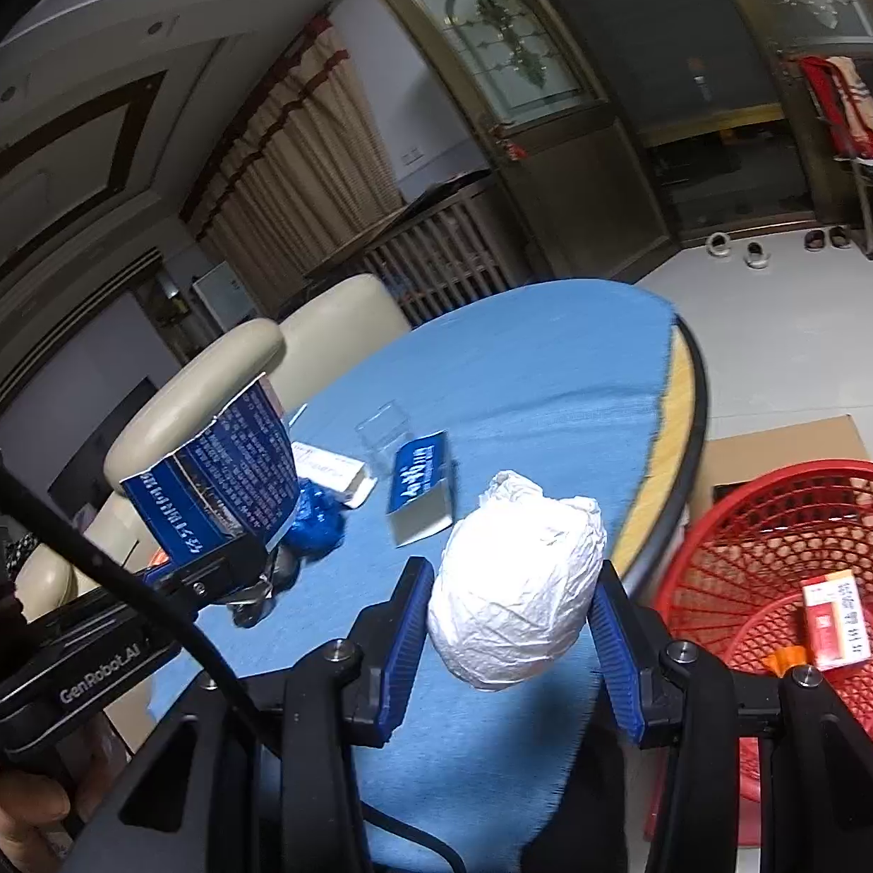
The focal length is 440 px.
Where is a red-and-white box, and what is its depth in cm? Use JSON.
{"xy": [837, 619], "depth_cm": 24.9}
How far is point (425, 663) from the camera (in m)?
0.25
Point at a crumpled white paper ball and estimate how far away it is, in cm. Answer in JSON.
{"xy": [519, 591], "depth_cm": 10.0}
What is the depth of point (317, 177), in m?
2.81
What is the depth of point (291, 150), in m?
2.65
